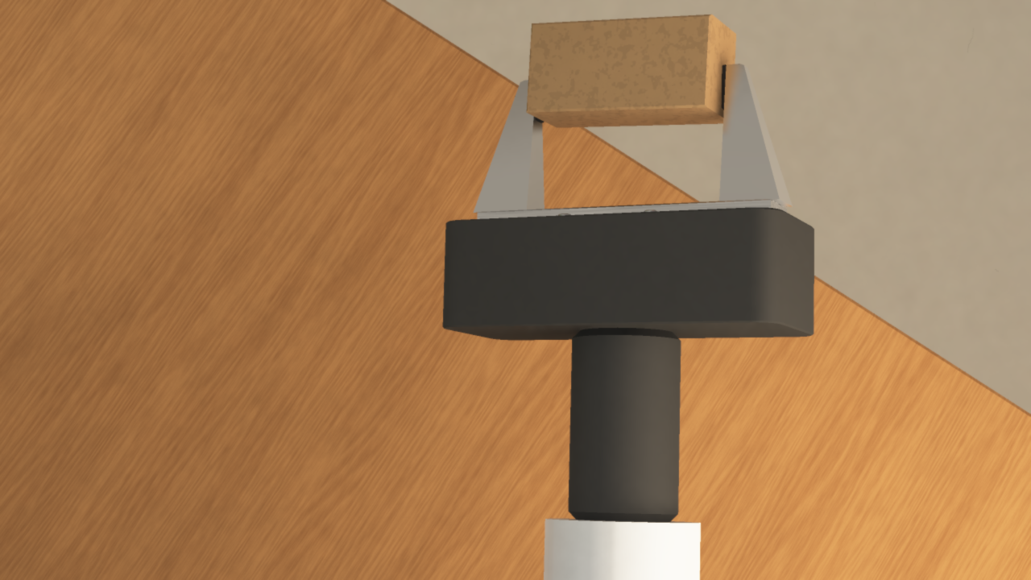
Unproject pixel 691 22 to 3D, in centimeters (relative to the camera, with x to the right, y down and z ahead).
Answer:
(6.5, -9.9, 66.3)

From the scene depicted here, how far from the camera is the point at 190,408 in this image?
0.864m

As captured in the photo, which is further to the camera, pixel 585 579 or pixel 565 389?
pixel 565 389

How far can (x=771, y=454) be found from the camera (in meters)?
0.885

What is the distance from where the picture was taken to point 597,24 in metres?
0.679

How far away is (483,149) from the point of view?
0.900 meters

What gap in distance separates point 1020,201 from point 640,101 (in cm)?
128.5

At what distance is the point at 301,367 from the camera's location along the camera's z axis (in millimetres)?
873

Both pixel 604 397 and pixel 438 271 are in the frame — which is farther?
pixel 438 271

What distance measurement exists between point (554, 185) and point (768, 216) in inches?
11.01

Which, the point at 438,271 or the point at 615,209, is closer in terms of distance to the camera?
the point at 615,209

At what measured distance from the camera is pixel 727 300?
0.631 meters

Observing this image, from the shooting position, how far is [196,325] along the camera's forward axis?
87.2 cm

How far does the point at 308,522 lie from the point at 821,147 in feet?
3.632

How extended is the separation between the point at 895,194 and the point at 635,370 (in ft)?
4.107

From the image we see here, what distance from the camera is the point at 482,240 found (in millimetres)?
673

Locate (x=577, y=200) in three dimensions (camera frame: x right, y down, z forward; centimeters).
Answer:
(3.1, -4.5, 90.0)
